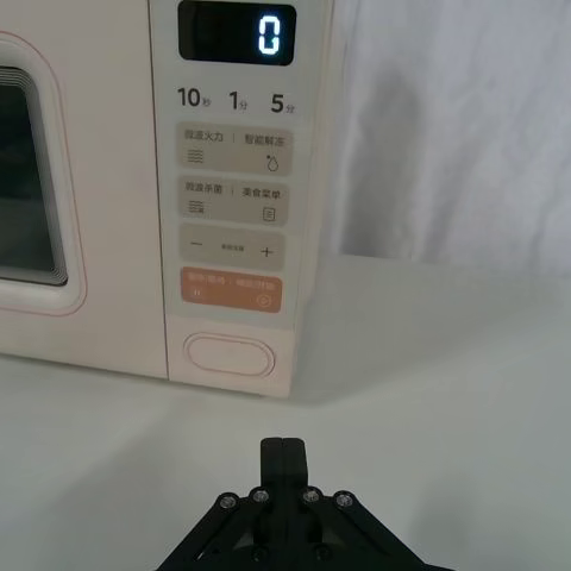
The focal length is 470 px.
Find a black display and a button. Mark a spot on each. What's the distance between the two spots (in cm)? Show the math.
Black display: at (233, 32), depth ~ 20.4 cm
Button: at (215, 353), depth ~ 29.1 cm
Difference in the image plane ~ 15.3 cm
Depth difference = 29.1 - 20.4 = 8.7 cm
Distance = sqrt(difference in the image plane**2 + depth difference**2) = sqrt(15.3**2 + 8.7**2) = 17.6 cm
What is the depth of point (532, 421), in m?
0.315
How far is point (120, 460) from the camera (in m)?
0.268
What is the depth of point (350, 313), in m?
0.419
